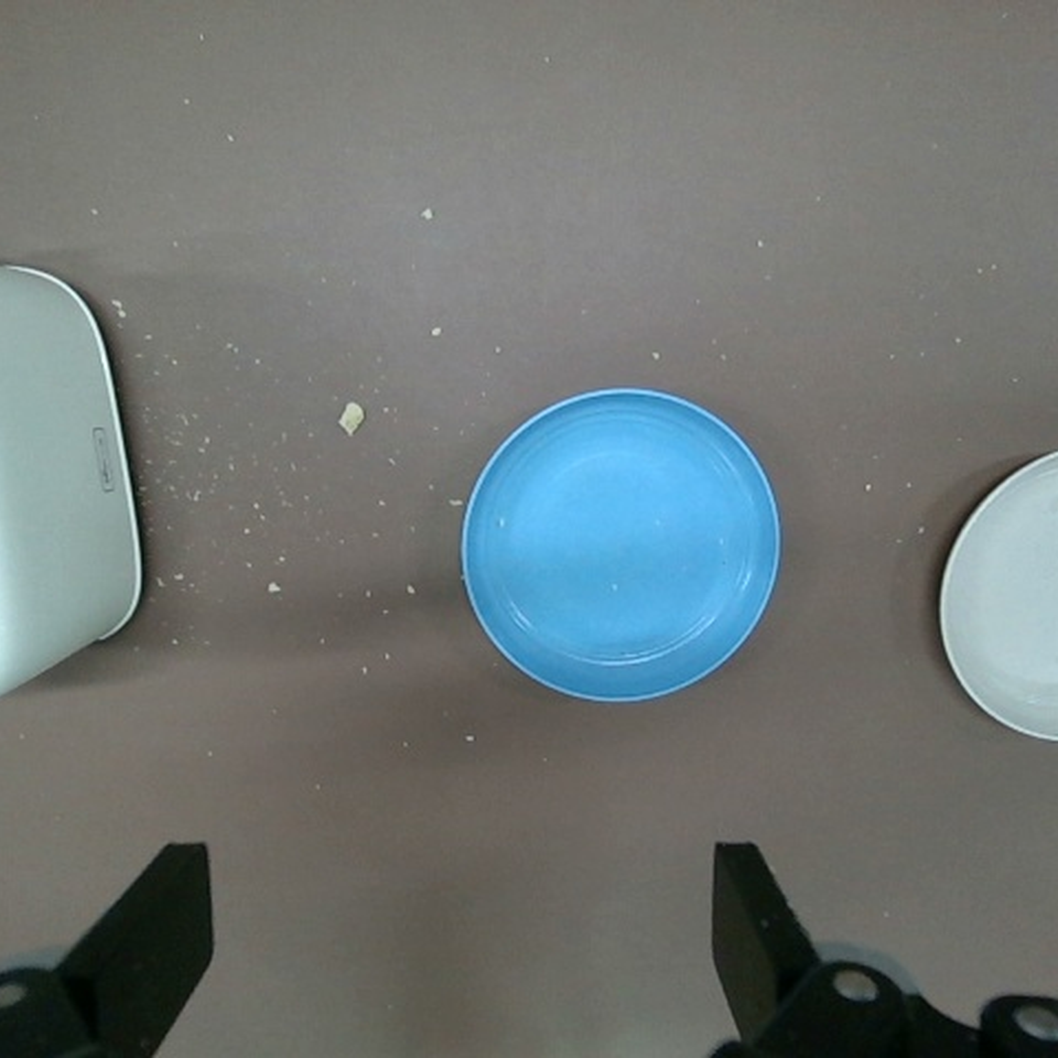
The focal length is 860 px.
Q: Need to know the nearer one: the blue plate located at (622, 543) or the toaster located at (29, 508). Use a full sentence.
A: The blue plate located at (622, 543) and the toaster located at (29, 508) differ in depth, and the closer of them is the toaster.
